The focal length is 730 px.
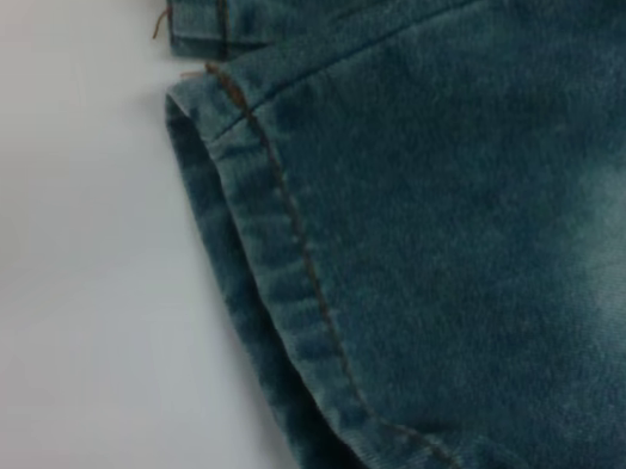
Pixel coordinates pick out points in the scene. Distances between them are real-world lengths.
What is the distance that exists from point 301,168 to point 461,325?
0.182 ft

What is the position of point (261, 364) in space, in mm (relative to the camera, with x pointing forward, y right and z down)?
(187, -13, 34)

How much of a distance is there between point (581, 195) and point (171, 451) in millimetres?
122

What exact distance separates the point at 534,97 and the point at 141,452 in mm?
133

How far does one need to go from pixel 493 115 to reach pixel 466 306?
0.157 ft

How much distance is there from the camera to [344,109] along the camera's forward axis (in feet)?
0.596

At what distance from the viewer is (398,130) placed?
18.3 cm

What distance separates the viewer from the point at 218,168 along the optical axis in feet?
0.603

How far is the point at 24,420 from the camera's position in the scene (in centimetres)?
18.4

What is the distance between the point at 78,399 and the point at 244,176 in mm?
71

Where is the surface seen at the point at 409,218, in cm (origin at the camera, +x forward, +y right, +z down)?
(18.4, 2.4, -0.4)

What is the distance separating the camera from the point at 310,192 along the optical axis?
0.183m

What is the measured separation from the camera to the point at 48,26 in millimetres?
195

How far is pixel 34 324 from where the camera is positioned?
18.6 centimetres

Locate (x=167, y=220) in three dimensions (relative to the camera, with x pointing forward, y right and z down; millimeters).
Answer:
(190, -38, -4)

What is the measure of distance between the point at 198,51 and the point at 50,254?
0.066 metres

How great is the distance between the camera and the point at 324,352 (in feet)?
0.605

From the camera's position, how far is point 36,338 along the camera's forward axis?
18.6 centimetres
